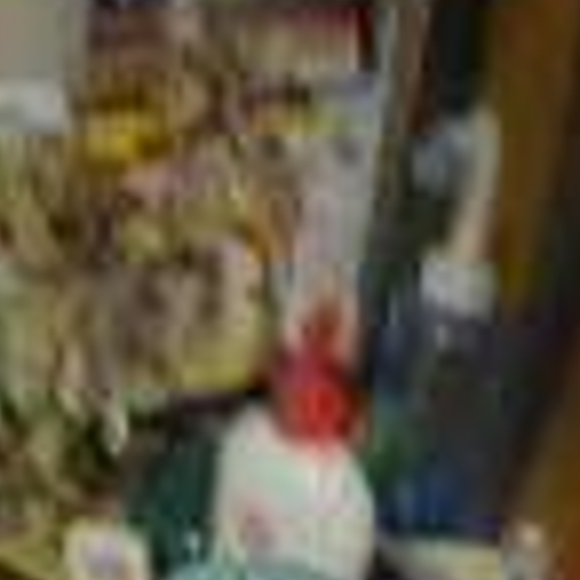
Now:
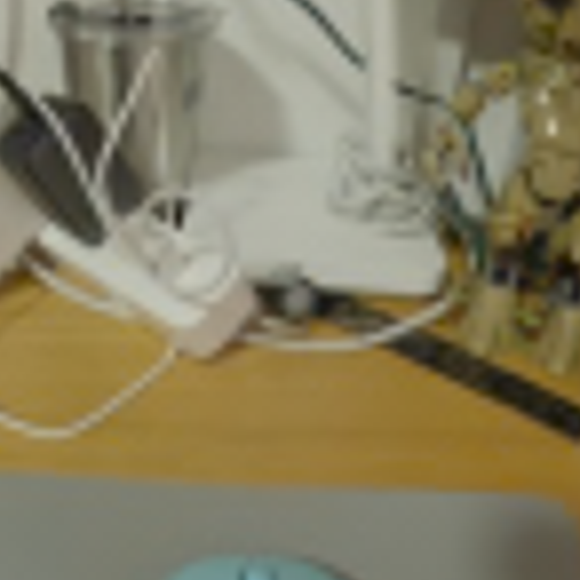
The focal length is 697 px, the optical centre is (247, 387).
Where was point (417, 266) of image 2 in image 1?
out of view
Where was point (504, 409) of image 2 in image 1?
out of view
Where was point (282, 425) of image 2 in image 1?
out of view
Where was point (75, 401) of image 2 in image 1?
out of view
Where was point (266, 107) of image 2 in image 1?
out of view
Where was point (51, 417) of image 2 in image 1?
out of view
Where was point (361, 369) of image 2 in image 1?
out of view
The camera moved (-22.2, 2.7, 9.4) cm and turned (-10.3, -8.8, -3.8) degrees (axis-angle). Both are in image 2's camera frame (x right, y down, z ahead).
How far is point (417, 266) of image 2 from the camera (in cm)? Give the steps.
In image 1: out of view, so can't triangulate
Estimated depth ≈ 35.6 cm
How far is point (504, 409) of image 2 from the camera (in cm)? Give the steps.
In image 1: out of view, so can't triangulate
Estimated depth ≈ 30.6 cm
